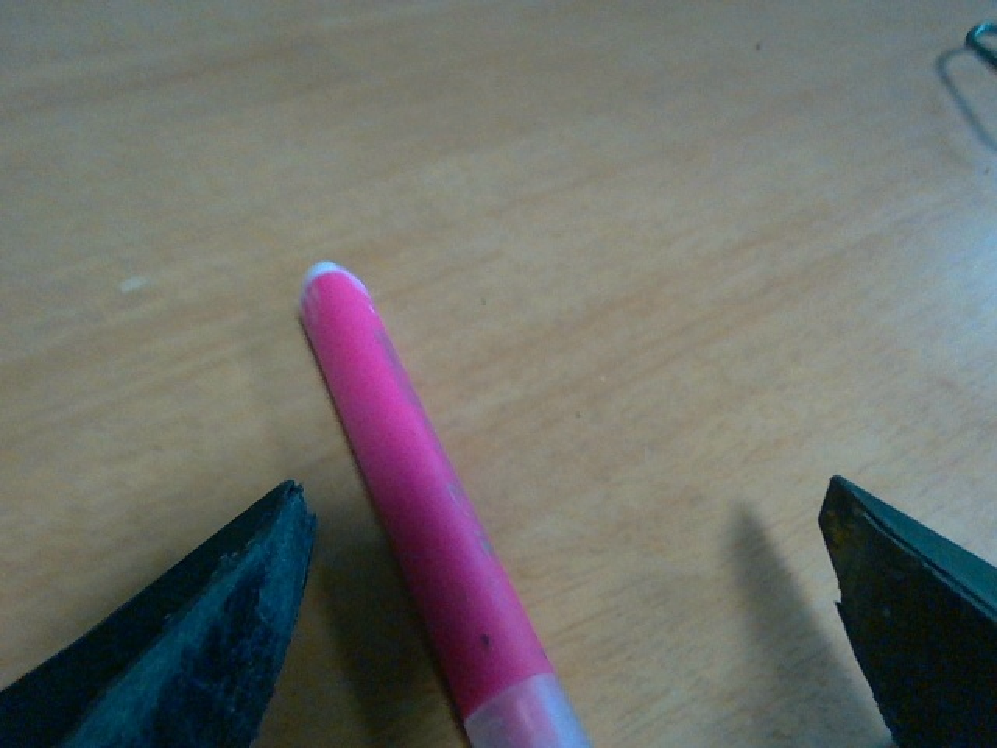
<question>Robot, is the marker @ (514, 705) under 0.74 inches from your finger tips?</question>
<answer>no</answer>
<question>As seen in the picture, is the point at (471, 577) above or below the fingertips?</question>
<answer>below</answer>
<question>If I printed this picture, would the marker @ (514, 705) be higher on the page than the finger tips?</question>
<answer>no</answer>
